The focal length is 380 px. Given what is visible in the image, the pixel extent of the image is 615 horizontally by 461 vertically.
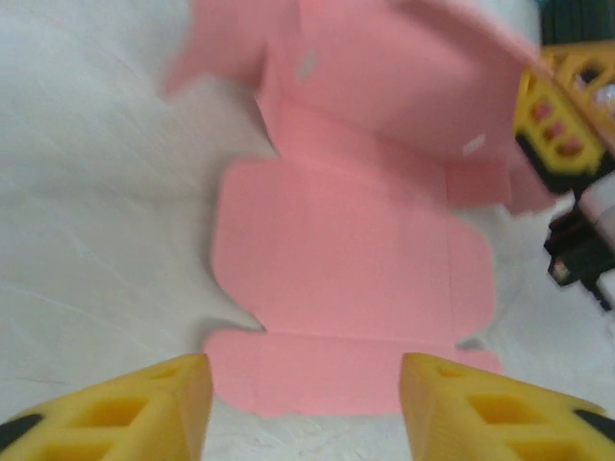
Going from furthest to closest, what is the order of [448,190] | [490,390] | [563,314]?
1. [563,314]
2. [448,190]
3. [490,390]

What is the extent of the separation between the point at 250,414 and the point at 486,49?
219 mm

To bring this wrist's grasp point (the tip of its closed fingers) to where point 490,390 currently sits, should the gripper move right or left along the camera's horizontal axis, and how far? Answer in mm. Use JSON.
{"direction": "right", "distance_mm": 35}

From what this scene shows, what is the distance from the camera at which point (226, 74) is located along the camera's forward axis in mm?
220

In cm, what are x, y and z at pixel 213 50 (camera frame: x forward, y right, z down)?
(20.7, -4.9, -10.0)

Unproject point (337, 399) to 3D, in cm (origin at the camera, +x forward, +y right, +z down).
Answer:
(20.6, 2.0, 9.2)

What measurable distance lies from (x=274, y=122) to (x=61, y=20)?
0.12 metres

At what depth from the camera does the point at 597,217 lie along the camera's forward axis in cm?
16.2

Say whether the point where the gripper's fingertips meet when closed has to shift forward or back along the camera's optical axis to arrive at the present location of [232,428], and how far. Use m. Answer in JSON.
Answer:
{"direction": "forward", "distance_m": 0.083}

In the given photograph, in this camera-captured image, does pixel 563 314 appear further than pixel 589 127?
Yes

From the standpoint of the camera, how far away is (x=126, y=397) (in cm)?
7.0

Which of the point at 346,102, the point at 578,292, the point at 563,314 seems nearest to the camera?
the point at 346,102

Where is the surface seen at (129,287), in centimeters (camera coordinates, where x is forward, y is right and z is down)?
(16.8, -7.7, 2.5)

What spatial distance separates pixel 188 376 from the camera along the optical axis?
0.08m

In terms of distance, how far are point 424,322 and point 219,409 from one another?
143mm

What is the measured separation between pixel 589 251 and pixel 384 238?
110 mm

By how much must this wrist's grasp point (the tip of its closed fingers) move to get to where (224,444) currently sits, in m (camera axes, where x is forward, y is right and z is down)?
(0.080, -0.037, 0.063)

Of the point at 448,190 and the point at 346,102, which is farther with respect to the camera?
the point at 448,190

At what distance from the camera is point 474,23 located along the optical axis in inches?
6.83

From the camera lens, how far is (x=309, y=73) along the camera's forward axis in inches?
8.69

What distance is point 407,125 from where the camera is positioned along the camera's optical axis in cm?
25.8

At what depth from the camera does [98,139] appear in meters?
0.18

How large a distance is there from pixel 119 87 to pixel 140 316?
0.372ft

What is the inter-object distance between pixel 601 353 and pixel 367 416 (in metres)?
0.28

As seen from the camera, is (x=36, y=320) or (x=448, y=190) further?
(x=448, y=190)

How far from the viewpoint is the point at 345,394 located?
0.21 m

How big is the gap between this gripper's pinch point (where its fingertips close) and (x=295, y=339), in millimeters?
112
